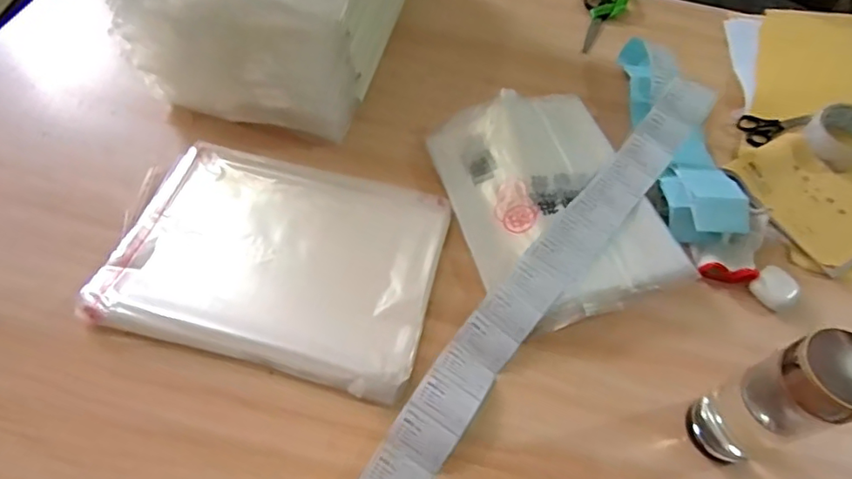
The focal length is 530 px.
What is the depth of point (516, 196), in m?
0.652
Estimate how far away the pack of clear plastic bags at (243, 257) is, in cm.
61.6
